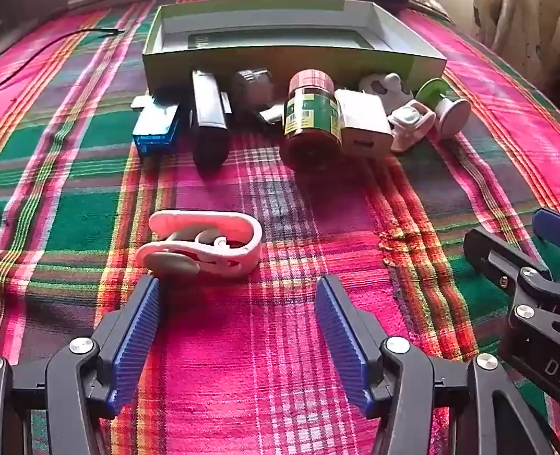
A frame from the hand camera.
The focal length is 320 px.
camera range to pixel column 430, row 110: 198 mm
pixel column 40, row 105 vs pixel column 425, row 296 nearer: Pixel column 425, row 296
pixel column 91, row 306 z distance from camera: 114 mm
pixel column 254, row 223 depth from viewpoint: 127 mm
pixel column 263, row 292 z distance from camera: 128 mm
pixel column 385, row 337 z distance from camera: 85 mm
